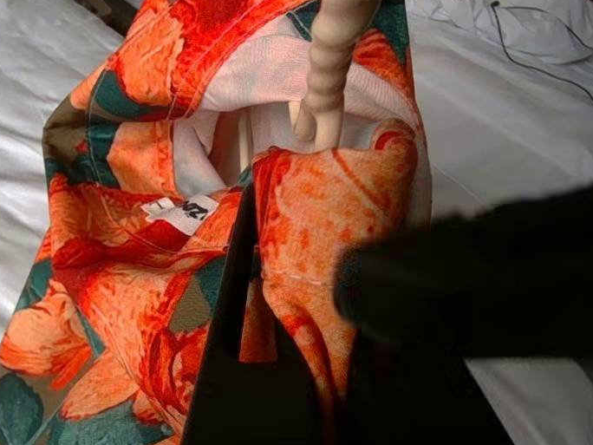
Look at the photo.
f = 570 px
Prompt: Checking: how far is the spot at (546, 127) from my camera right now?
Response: ~39.1 in

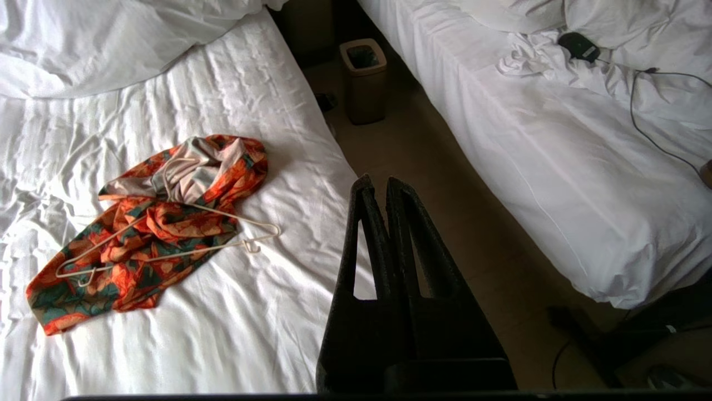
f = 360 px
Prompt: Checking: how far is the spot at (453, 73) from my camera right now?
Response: ~43.8 in

